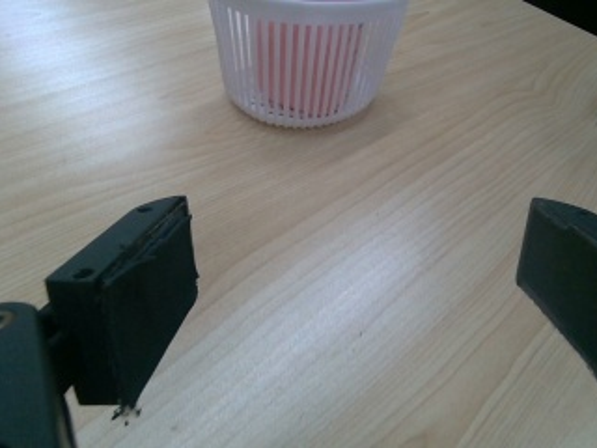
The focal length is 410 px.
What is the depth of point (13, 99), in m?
0.292
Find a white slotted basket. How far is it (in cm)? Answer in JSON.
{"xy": [306, 49], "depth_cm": 25.1}
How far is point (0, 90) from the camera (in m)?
0.296
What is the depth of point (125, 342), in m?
0.071
